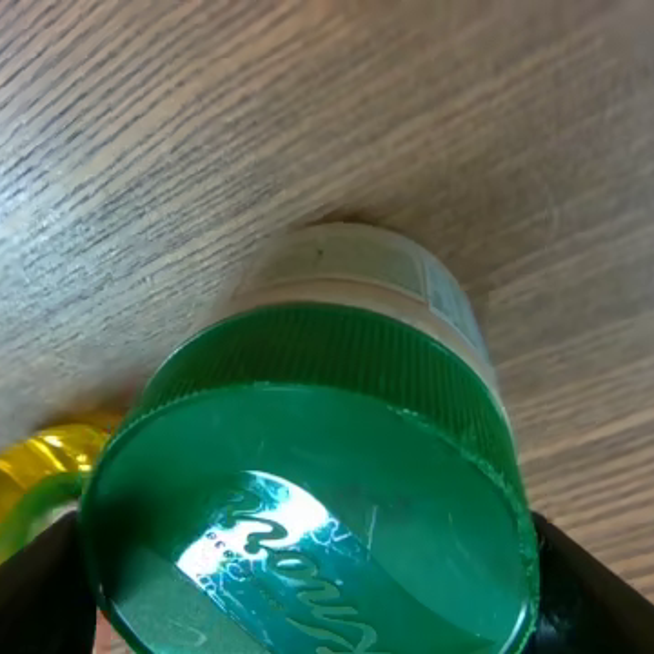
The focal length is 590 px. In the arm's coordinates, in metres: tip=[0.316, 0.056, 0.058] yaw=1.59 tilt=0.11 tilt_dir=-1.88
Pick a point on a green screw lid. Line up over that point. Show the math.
Green screw lid: pixel (306, 480)
Where the gripper would land: (307, 542)
Gap right in the image ~ 0.001 m
Gap up in the image ~ 0.021 m
Image right, in the arm's axes = (cos(yaw), sin(yaw)) = (cos(1.59), sin(1.59)) = (-0.019, 1.000)
Image up, in the arm's axes = (-sin(yaw), cos(yaw)) = (-1.000, -0.019)
Move = gap right * image right + gap up * image up = 0.001 * (-0.019, 1.000) + 0.021 * (-1.000, -0.019) = (-0.021, 0.001) m
Target = tip + move = (0.316, 0.056) + (-0.021, 0.001) = (0.295, 0.057) m
Distance to move = sqrt((-0.021)**2 + 0.001**2) = 0.021 m
Lined up before moving (within 0.02 m)? 0.021 >= 0.02, so no
